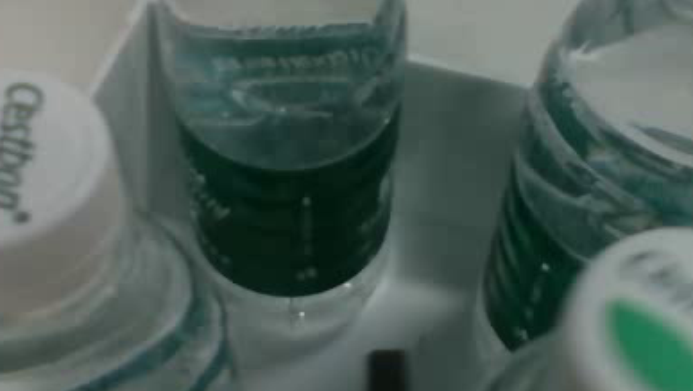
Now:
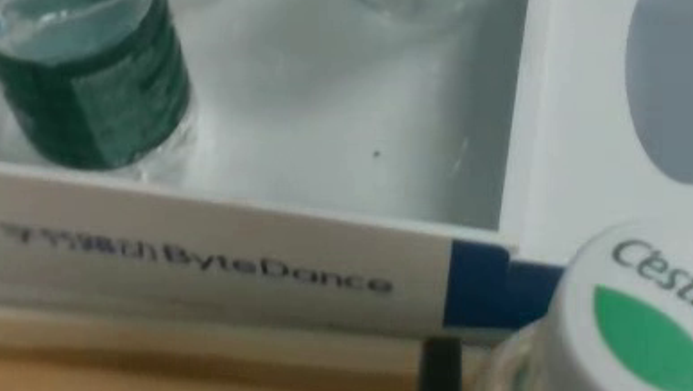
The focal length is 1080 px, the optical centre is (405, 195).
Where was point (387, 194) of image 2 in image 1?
out of view
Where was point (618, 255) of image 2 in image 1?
moved
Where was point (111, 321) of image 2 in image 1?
out of view
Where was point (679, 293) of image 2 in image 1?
moved
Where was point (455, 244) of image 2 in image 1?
out of view
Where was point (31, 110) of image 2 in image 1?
out of view
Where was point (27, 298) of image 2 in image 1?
out of view
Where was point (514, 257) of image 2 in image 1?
out of view
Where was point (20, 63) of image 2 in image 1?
out of view
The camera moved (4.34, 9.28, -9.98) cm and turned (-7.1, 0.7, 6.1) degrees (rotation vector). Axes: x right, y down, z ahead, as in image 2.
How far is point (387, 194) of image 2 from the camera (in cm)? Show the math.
Same point in image 1: out of view, so can't triangulate
Depth by eye ≈ 40.7 cm
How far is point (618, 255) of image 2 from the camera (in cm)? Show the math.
Same point in image 1: it moved, so can't triangulate
Depth by eye ≈ 14.6 cm
